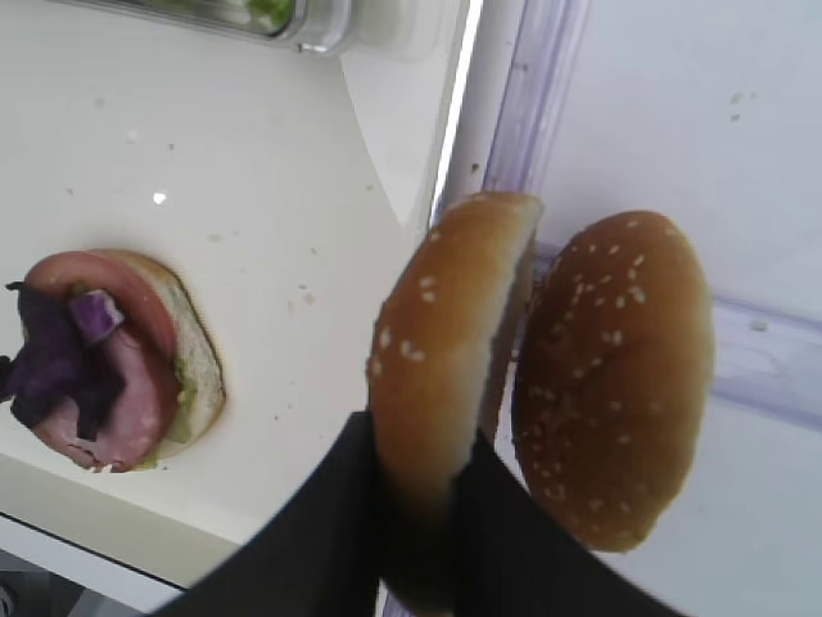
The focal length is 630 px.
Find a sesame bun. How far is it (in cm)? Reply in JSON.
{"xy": [446, 324], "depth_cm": 9.3}
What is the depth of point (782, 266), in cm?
19.0
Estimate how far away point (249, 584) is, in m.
0.066
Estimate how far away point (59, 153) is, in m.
0.248
